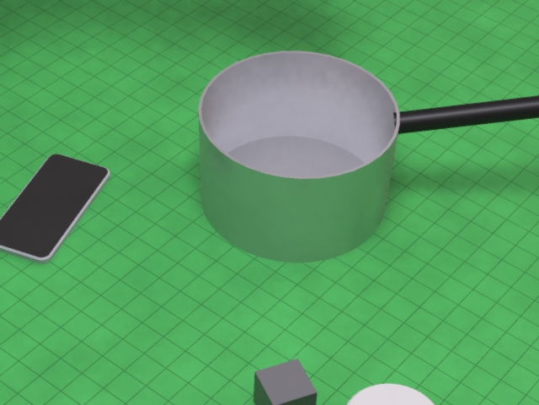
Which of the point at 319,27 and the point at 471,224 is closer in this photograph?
the point at 471,224

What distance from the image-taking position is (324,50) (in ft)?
5.270

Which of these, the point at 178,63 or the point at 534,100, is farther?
the point at 178,63

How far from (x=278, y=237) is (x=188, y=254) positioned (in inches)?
3.74

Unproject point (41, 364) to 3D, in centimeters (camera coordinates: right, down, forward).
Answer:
(-20.9, 14.8, 123.6)

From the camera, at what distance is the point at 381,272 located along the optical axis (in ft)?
4.394

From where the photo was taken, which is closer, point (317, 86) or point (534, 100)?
point (534, 100)

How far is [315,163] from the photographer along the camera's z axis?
4.757 ft

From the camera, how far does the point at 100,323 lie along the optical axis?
50.20 inches

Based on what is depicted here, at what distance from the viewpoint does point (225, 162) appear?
1291 mm

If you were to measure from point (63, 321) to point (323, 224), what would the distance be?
0.874 feet

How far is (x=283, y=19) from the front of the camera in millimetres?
1648

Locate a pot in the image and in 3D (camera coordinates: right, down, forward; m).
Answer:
[310, 137], at (0.045, -0.071, 1.480)

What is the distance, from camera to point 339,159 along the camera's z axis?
4.779 ft

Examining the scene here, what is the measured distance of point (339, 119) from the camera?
4.754 feet

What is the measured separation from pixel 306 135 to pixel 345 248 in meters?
0.179

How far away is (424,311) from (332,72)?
0.280 meters

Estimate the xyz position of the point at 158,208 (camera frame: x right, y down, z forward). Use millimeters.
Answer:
(-114, 7, 1394)
